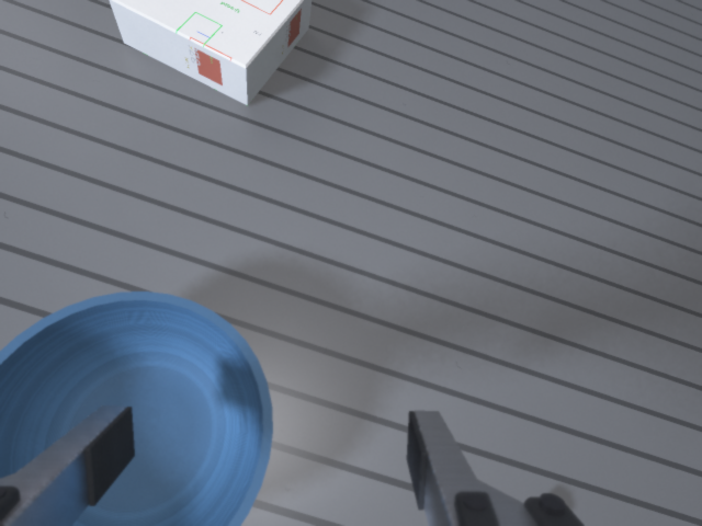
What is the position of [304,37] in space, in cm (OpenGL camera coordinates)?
(-2.6, 12.4, -23.1)

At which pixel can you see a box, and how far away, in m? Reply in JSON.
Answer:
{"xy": [216, 37], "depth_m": 0.187}

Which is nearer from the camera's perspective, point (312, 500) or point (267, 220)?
point (312, 500)

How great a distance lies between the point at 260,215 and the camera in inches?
7.28

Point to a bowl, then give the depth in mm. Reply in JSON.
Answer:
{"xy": [169, 393], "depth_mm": 147}

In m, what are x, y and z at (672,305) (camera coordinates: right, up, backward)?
(0.162, -0.021, -0.210)

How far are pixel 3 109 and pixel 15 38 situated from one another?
0.041 metres

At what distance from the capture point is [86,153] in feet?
0.591

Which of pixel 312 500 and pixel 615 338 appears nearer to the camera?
pixel 312 500

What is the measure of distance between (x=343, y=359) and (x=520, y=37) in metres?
0.237

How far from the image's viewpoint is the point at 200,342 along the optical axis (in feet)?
0.479

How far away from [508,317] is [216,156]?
0.498ft

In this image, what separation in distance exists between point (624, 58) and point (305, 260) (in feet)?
0.867

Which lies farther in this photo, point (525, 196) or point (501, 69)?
point (501, 69)

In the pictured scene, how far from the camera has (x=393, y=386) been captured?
0.550 ft

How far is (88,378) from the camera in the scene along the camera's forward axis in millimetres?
142

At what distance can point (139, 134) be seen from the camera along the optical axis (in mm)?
189

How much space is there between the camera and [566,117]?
0.248 meters

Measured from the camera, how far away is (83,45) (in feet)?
0.660
